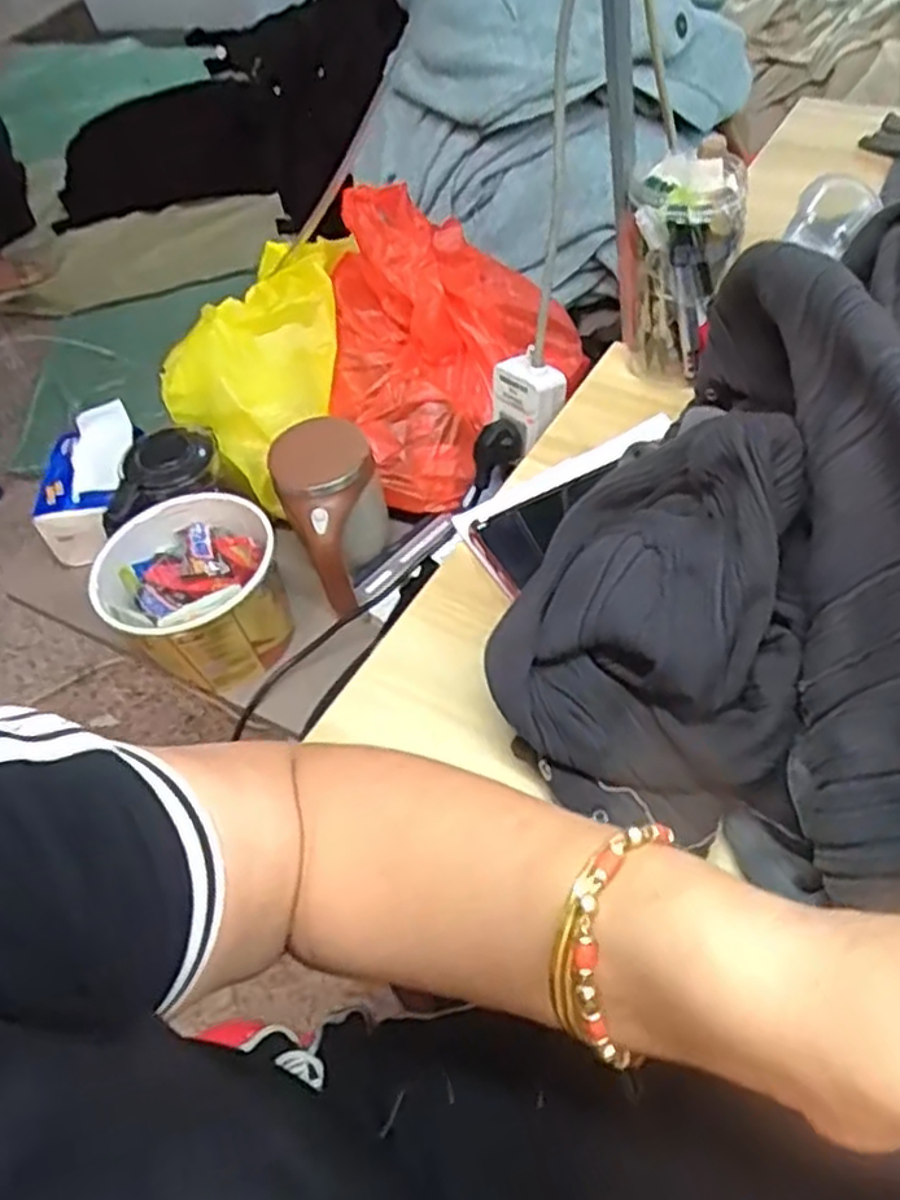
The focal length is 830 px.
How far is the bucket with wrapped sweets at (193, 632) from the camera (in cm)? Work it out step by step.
Edge pixels: (88, 595), (287, 596)
Real span ~ 17.1 cm
Span in pixels = sqrt((287 - 88)**2 + (596 - 595)**2) = 199 px
Distance from the camera = focal length * real span / span in pixels = 830 * 17.1 / 199 = 71.3 cm
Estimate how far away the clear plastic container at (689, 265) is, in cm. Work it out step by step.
Edge pixels: (693, 153), (678, 377)
Real span ~ 17.1 cm
Span in pixels = sqrt((693 - 678)**2 + (377 - 153)**2) = 225 px
Distance from the camera = focal length * real span / span in pixels = 830 * 17.1 / 225 = 63.1 cm
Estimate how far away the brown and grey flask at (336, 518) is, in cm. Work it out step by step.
Edge pixels: (281, 433), (355, 607)
Real span ~ 17.3 cm
Span in pixels = sqrt((355 - 281)**2 + (607 - 433)**2) = 189 px
Distance from the camera = focal length * real span / span in pixels = 830 * 17.3 / 189 = 76.0 cm
